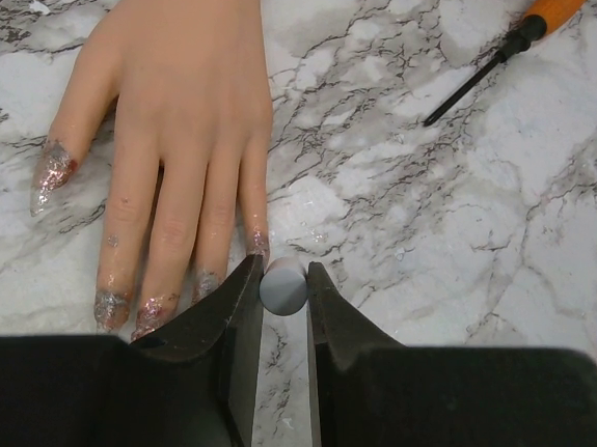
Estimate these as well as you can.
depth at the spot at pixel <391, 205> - 8.9 inches
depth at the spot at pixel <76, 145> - 6.4 inches
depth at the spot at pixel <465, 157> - 9.9 inches
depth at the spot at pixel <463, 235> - 9.4 inches
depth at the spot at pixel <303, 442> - 7.3 inches
